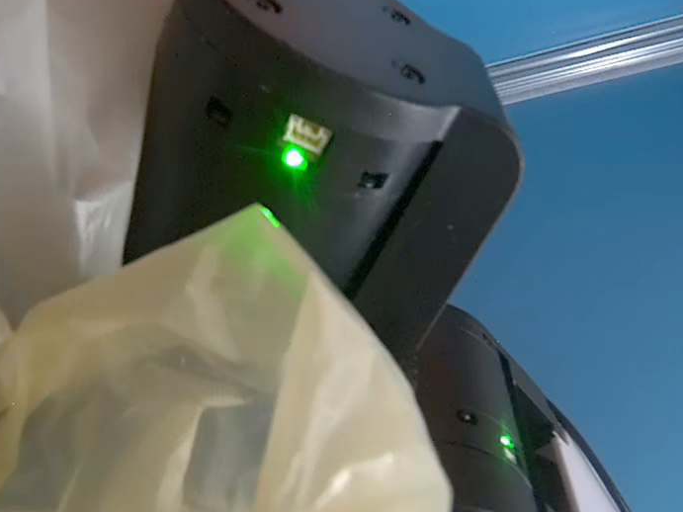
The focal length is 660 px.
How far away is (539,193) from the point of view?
0.963 m

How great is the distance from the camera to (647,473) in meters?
0.824

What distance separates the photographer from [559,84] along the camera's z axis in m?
0.994

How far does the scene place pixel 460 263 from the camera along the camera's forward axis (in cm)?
12.4

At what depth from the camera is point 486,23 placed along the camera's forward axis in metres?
0.915

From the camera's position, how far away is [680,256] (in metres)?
0.895

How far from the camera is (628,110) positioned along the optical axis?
97.1 cm

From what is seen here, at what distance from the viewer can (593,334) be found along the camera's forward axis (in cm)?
88.8

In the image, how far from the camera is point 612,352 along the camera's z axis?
0.877 m
